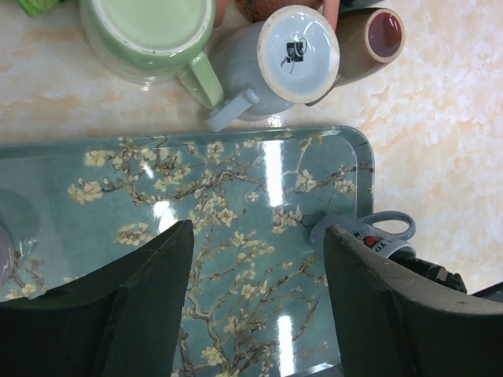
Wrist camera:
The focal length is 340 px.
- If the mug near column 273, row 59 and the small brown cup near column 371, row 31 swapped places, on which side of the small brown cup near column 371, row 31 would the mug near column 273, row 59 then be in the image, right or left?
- Right.
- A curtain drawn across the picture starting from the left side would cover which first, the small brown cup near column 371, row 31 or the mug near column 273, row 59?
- The mug.
